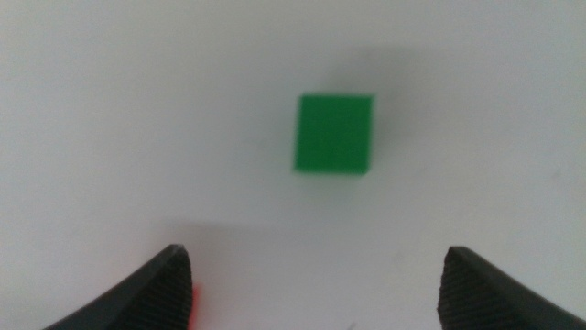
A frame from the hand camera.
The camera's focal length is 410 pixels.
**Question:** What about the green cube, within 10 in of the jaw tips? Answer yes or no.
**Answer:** Yes

